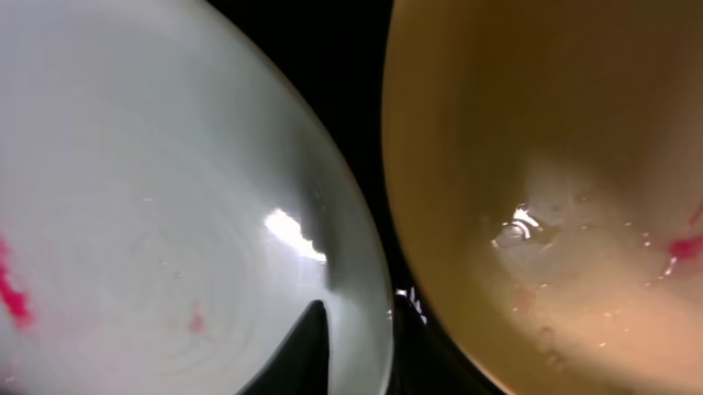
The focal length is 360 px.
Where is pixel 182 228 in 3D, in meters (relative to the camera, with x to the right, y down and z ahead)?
(-0.050, 0.010, 0.108)

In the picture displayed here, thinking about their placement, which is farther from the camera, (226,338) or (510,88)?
(226,338)

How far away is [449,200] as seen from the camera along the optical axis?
0.093 metres

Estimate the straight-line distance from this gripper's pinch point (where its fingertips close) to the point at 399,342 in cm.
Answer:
2.8

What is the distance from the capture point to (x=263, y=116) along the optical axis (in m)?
0.092

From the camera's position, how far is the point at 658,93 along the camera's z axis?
0.079 meters

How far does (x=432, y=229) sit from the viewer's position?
0.305ft

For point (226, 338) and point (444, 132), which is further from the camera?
point (226, 338)

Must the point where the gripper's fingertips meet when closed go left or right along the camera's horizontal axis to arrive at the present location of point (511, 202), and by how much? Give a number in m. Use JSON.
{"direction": "right", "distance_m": 0.043}

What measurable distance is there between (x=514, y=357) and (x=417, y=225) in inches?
1.79

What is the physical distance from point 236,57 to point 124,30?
0.099 feet

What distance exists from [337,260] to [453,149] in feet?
0.142

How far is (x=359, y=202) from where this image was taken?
93 millimetres

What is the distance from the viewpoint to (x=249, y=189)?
10.0 cm

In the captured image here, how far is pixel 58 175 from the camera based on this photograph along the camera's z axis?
0.351 feet

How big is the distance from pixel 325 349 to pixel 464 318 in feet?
0.123

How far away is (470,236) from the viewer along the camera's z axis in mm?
93

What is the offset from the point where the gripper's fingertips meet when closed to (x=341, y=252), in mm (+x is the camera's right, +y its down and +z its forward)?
(-2, -19, 5)

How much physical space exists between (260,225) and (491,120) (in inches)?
2.70

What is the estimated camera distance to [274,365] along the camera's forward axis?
0.062m

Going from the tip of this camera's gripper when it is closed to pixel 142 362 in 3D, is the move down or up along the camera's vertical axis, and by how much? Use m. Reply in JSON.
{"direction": "down", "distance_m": 0.026}

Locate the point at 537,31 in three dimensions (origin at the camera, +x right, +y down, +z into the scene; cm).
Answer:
(4.3, -3.7, 8.0)

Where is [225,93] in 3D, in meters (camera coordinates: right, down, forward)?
(-0.032, -0.027, 0.092)
